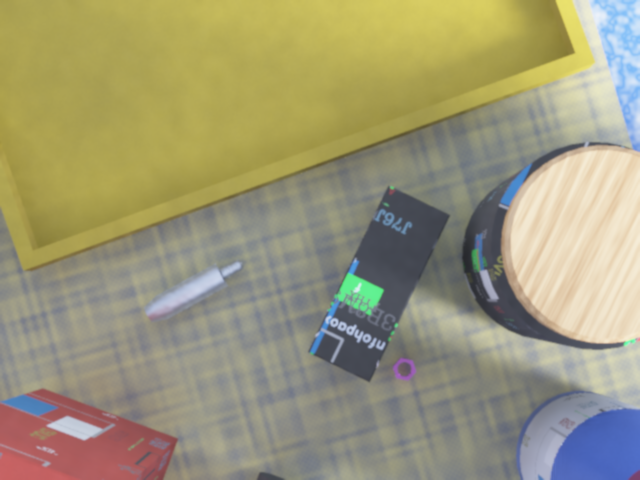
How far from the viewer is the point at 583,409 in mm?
618

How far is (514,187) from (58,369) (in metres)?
0.253

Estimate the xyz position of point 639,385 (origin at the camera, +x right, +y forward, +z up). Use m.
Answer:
(0.150, 0.699, -0.069)

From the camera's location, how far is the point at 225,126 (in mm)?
702

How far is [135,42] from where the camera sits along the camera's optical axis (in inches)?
27.73

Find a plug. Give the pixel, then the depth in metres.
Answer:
(190, 291), 0.691 metres

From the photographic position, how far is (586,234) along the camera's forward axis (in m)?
0.549

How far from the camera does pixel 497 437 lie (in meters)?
0.699

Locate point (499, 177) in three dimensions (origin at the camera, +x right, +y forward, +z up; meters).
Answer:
(0.085, 0.703, 0.030)

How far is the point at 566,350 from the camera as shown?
0.700 meters

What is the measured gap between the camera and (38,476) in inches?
19.84

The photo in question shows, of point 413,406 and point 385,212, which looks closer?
point 385,212

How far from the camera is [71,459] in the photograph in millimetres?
537

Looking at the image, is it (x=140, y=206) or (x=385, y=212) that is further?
(x=140, y=206)

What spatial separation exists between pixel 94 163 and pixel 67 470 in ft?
0.732

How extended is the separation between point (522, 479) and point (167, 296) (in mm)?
186

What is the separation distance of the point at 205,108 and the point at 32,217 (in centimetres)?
9.7
